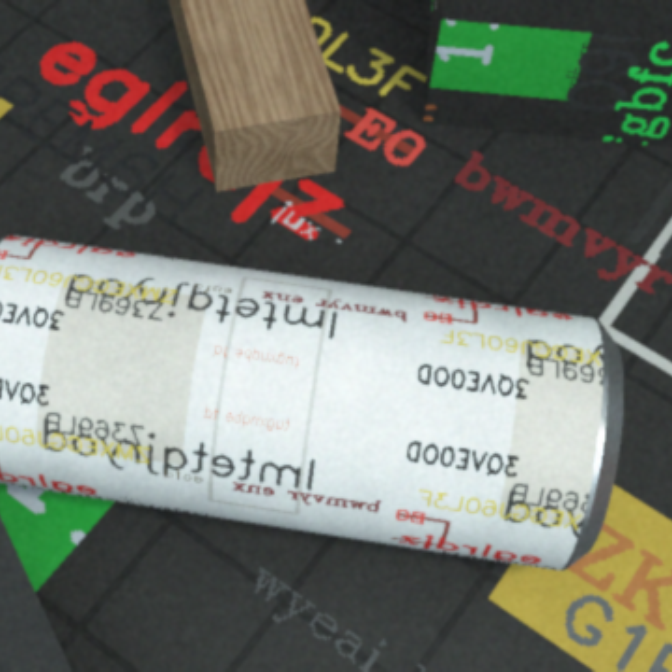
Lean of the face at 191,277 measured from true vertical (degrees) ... 60
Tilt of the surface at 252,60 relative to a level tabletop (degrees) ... 0
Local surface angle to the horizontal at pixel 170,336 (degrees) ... 7
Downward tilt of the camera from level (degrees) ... 59
